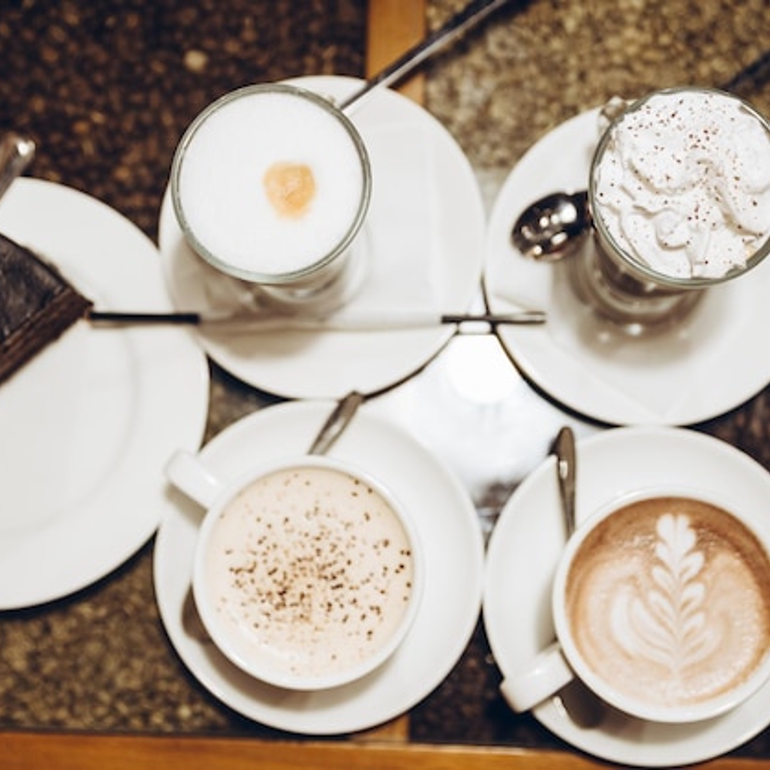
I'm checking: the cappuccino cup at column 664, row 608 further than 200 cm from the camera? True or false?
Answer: false
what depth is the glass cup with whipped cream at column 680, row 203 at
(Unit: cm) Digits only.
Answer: 63.6
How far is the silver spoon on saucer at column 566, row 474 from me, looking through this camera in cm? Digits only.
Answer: 68.3
